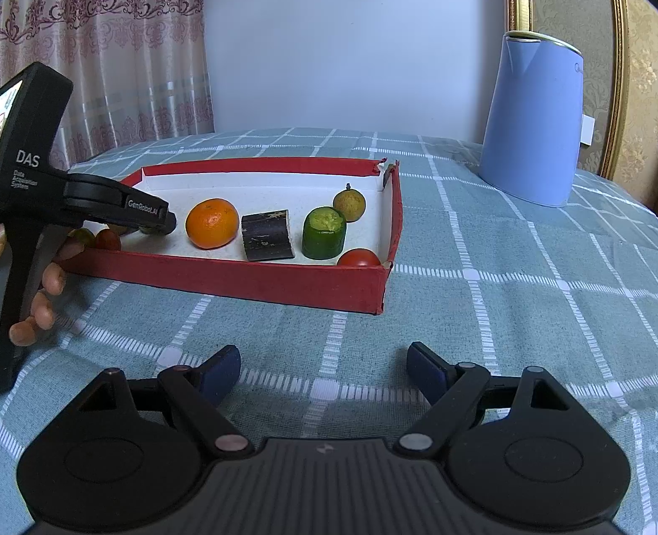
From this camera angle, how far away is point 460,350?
0.160m

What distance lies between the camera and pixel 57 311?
177mm

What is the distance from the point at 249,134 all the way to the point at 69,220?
1.733 ft

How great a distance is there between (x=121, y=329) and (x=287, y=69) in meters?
1.163

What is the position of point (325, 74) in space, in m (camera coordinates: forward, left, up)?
(0.980, 0.010, 0.698)

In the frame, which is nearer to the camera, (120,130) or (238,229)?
(238,229)

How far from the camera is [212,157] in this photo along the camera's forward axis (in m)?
0.477

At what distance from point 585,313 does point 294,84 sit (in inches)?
46.37

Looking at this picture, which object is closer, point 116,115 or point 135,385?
point 135,385

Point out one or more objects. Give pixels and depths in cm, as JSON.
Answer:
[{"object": "tray", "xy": [244, 283], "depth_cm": 18.4}, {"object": "blue jug", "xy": [533, 121], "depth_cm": 29.6}]

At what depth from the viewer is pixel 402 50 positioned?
2.728ft

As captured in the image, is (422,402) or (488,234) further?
(488,234)

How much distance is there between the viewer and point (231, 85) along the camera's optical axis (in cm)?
113.7

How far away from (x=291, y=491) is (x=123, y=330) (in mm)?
180

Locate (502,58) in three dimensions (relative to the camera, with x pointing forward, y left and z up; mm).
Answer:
(304, -233, 282)

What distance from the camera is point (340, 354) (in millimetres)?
162

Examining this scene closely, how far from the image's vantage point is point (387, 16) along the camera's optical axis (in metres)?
0.775

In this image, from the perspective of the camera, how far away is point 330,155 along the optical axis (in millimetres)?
447
